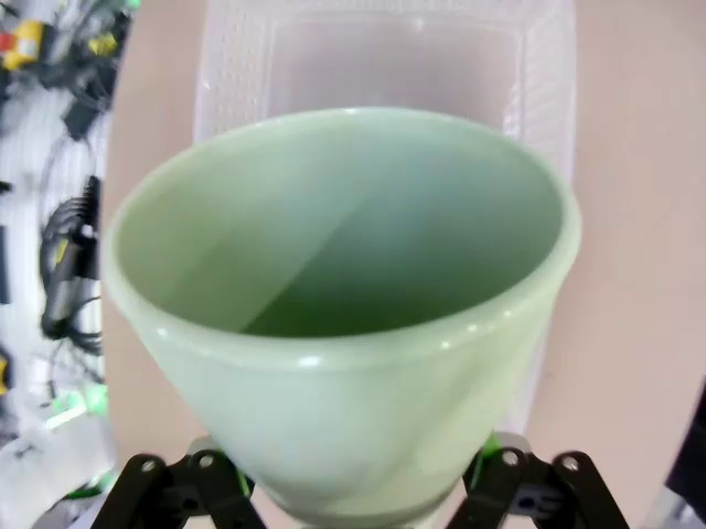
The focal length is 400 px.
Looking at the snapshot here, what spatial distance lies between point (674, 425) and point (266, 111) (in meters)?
0.459

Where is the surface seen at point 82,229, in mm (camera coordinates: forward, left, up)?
(460, 375, 68)

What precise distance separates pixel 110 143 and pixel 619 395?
1.675 feet

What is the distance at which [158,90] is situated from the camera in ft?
0.987

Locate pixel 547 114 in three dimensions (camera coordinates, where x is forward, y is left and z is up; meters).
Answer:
(0.258, -0.144, 0.123)

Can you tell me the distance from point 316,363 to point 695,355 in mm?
383

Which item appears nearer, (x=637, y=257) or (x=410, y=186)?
(x=410, y=186)

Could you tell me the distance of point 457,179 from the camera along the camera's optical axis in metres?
0.105

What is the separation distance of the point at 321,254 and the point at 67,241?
0.505 meters

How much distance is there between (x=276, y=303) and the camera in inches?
5.09

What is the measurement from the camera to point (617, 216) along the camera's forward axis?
0.853 ft

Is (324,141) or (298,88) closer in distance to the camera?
(324,141)

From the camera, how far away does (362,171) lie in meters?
0.117

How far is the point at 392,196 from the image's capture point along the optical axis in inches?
4.66

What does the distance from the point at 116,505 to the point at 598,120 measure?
1.144 feet

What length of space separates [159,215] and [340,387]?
0.211 feet

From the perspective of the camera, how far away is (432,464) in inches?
2.86

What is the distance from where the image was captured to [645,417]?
0.277m

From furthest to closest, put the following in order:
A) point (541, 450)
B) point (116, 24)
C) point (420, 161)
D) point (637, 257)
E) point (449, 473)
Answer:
1. point (116, 24)
2. point (541, 450)
3. point (637, 257)
4. point (420, 161)
5. point (449, 473)

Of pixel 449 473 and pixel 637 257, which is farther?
pixel 637 257

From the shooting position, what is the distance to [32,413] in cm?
48.3

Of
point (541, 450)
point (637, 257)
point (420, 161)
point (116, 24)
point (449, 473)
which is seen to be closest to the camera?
point (449, 473)

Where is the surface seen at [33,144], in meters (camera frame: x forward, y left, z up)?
(0.494, 0.544, 0.228)
